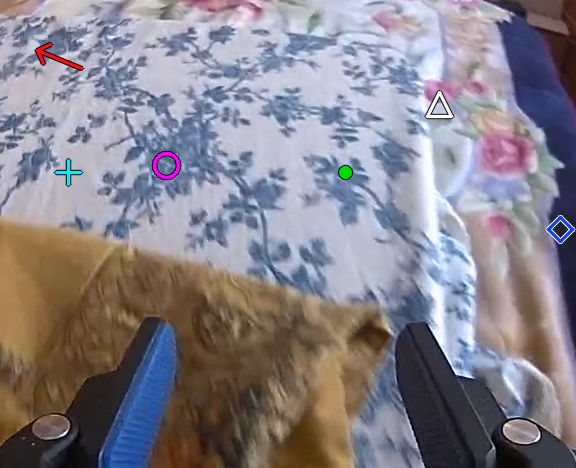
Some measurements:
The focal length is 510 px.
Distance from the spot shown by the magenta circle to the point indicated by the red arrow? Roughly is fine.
219 millimetres
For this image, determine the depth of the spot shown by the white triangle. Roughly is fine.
879 millimetres
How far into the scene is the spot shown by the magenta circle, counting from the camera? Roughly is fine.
301 millimetres
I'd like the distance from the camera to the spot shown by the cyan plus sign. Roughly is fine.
291 millimetres
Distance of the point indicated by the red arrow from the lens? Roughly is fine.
401 millimetres
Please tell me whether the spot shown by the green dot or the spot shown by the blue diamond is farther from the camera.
The spot shown by the blue diamond
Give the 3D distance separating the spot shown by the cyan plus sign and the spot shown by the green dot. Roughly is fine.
169 millimetres
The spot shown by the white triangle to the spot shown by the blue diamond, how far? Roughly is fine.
336 millimetres
